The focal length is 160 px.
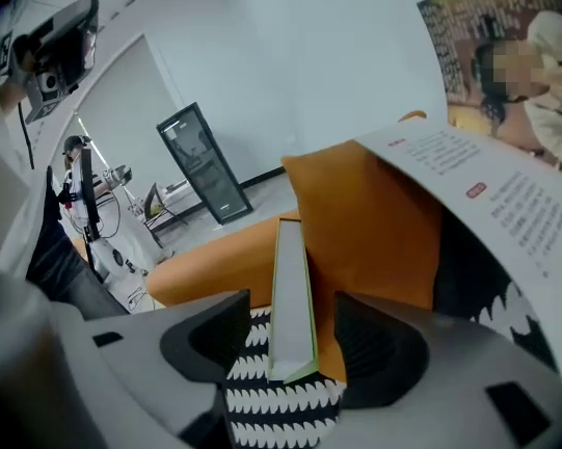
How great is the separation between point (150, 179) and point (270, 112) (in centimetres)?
220.8

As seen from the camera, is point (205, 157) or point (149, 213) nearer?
point (205, 157)

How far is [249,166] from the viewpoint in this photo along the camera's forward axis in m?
1.925

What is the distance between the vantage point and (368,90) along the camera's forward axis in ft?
3.403

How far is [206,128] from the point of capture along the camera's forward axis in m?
1.039

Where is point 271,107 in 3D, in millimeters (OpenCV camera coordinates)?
(-114, -1248, 1440)

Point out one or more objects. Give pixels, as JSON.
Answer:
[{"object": "open book", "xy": [507, 208]}, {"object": "green book", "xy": [291, 270]}]

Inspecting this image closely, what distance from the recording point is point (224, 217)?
167.9 centimetres

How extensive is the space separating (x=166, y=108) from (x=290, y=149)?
1660 mm

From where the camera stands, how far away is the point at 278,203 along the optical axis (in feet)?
5.396

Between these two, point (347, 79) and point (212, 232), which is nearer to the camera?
point (347, 79)

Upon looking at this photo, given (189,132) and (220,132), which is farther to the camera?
(220,132)

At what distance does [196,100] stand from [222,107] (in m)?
0.328

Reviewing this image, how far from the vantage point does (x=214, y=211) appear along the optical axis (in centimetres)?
160.3

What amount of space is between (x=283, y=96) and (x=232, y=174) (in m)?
0.995

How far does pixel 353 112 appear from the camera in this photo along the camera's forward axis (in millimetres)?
1203

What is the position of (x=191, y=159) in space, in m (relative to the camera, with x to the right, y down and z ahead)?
(-0.778, -0.554, 1.203)

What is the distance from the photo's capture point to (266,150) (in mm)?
1770
